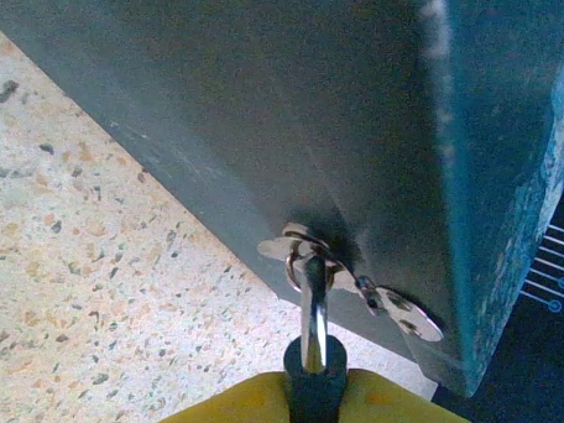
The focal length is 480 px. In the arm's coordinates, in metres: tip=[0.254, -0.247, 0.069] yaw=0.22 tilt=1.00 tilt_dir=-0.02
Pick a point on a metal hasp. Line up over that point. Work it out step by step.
Metal hasp: at (306, 247)
Going straight down, the gripper lands at: (120, 280)
Gap right in the picture ~ 0.011 m
Gap up in the picture ~ 0.027 m
Picture right, in the arm's axes = (cos(yaw), sin(yaw)) = (cos(0.22), sin(0.22)) = (0.976, 0.218)
Picture up, in the arm's axes = (-sin(yaw), cos(yaw)) = (-0.218, 0.976)
Move = gap right * picture right + gap up * picture up = 0.011 * (0.976, 0.218) + 0.027 * (-0.218, 0.976) = (0.005, 0.029) m
New position = tip + move = (0.254, -0.247) + (0.005, 0.029) = (0.259, -0.218) m
Distance to move = sqrt(0.005**2 + 0.029**2) = 0.029 m
Lined up to begin with (within 0.02 m)? 0.029 >= 0.02, so no
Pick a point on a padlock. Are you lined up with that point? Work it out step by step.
Padlock: at (314, 361)
Going straight down, the gripper lands at: (120, 280)
Gap right in the picture ~ -0.003 m
Gap up in the picture ~ 0.019 m, after correcting for the viewing angle (in raw pixels, the point is below the landing spot)
Picture right, in the arm's axes = (cos(yaw), sin(yaw)) = (cos(0.22), sin(0.22)) = (0.976, 0.218)
Picture up, in the arm's axes = (-sin(yaw), cos(yaw)) = (-0.218, 0.976)
Move = gap right * picture right + gap up * picture up = -0.003 * (0.976, 0.218) + 0.019 * (-0.218, 0.976) = (-0.007, 0.018) m
New position = tip + move = (0.254, -0.247) + (-0.007, 0.018) = (0.247, -0.229) m
Distance to move = sqrt((-0.007)**2 + 0.018**2) = 0.019 m
Lined up (within 0.02 m)? 0.019 < 0.02, so yes
